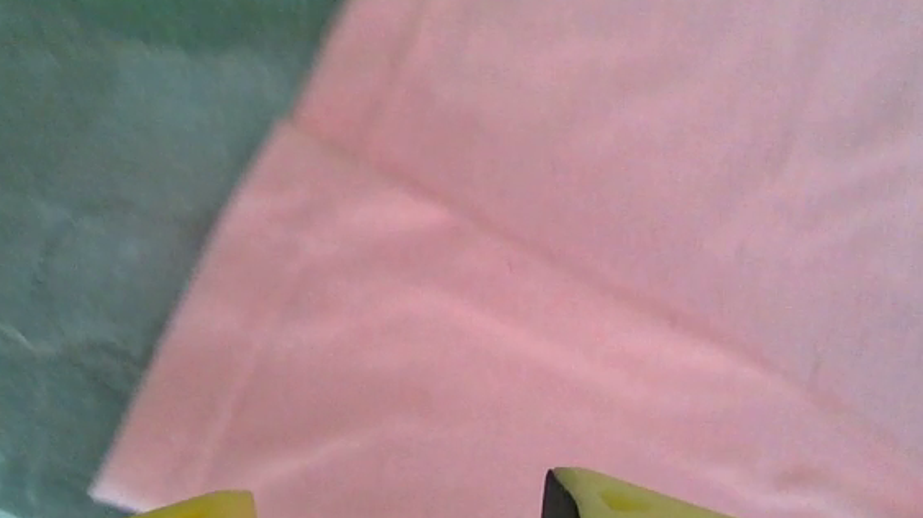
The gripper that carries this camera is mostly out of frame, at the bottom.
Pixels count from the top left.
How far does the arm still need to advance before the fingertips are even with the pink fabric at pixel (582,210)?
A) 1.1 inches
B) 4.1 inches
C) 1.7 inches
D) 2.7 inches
B) 4.1 inches
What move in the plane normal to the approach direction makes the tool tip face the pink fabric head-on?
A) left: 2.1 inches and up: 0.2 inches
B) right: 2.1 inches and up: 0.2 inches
B) right: 2.1 inches and up: 0.2 inches
